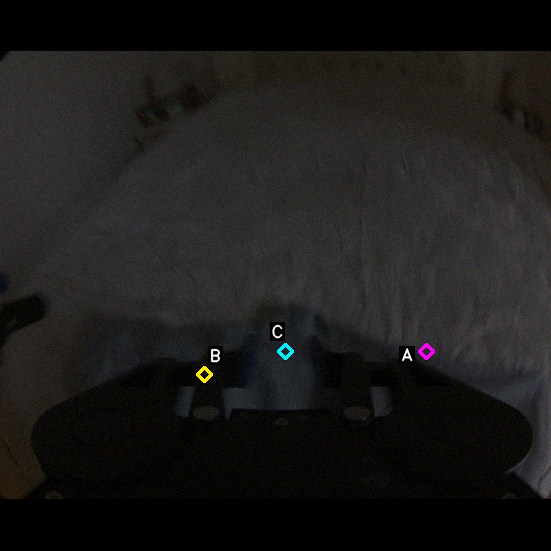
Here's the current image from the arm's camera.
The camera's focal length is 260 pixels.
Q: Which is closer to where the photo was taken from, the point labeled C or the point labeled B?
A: The point labeled B.
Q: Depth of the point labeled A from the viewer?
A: Around 269 mm.
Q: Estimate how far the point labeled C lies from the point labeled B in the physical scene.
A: Around 222 mm.
